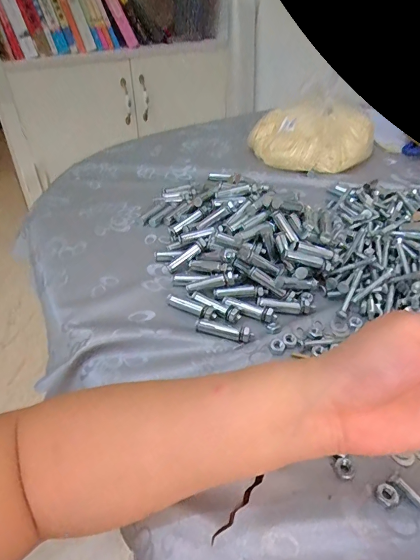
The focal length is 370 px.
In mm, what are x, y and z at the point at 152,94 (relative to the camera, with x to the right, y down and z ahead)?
(-199, -634, 1266)

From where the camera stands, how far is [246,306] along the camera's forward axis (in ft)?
1.193

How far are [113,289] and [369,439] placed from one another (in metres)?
0.282

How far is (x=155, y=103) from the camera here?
1292 millimetres

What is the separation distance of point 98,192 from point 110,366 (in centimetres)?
32.2

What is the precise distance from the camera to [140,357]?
1.069 feet

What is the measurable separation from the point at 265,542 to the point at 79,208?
43.8 centimetres

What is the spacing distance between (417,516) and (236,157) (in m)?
0.556

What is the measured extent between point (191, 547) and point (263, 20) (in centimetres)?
147.0

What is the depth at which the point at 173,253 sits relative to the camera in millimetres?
424

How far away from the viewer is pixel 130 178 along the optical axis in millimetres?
580

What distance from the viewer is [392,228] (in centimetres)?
41.1

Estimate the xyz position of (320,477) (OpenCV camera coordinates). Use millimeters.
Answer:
(75, 134, 250)

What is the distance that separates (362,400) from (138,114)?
1323mm

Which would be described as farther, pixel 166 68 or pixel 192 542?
pixel 166 68

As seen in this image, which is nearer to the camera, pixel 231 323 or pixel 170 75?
pixel 231 323

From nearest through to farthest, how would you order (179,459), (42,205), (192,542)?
(179,459) < (192,542) < (42,205)

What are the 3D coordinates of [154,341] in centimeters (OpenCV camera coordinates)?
(-5.1, 5.5, 33.4)

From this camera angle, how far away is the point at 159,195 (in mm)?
528

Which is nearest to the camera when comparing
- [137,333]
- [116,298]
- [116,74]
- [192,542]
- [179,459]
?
[179,459]

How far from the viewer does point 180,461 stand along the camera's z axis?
0.202 meters

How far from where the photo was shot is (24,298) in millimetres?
1319

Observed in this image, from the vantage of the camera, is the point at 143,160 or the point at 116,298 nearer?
the point at 116,298
